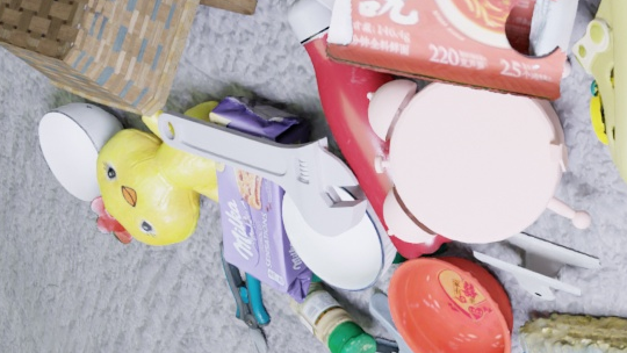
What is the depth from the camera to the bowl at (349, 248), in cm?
98.1
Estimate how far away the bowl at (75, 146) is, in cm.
120.8
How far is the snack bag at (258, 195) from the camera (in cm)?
104.6
